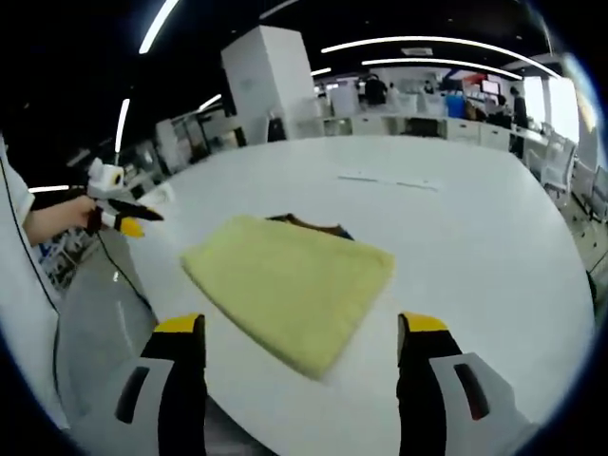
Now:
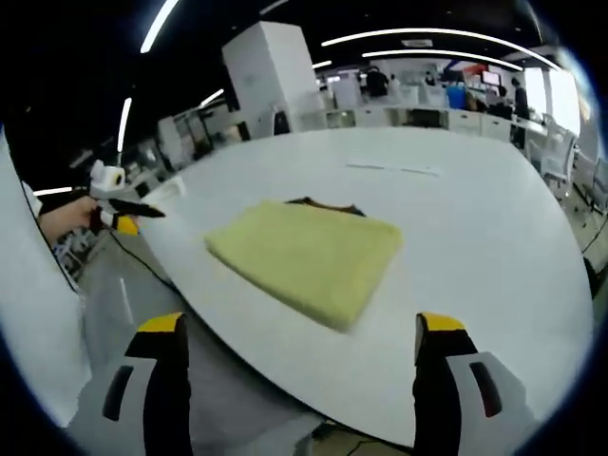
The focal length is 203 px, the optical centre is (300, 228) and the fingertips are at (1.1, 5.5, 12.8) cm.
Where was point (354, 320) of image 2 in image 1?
[331, 366]
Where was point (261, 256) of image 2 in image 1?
[234, 282]
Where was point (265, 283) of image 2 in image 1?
[235, 314]
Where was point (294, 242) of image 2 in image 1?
[270, 267]
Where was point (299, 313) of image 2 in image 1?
[270, 353]
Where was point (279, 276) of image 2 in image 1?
[250, 308]
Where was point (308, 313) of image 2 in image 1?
[279, 355]
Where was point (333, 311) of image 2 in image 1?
[307, 355]
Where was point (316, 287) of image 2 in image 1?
[290, 324]
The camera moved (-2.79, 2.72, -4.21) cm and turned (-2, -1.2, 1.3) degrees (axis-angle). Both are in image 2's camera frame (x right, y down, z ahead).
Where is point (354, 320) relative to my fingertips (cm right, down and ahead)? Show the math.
In image 1: (331, 366)
Lens distortion: too large to triangulate
Estimated depth ≈ 22.2 cm
Right of the camera ≈ 6.6 cm
Down from the camera ≈ 11.2 cm
From the fingertips = (right, down, depth) - fingertips = (6.6, 11.2, 22.2) - (1.1, 5.5, 12.8) = (5.5, 5.7, 9.4) cm
Between the fingers? no
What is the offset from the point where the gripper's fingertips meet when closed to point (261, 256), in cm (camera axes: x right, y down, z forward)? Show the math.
In image 1: (234, 282)
Lens distortion: too large to triangulate
Estimated depth ≈ 35.1 cm
Right of the camera ≈ -6.8 cm
Down from the camera ≈ 5.0 cm
From the fingertips = (right, down, depth) - fingertips = (-6.8, 5.0, 35.1) - (1.1, 5.5, 12.8) = (-7.9, -0.5, 22.3) cm
Between the fingers? no
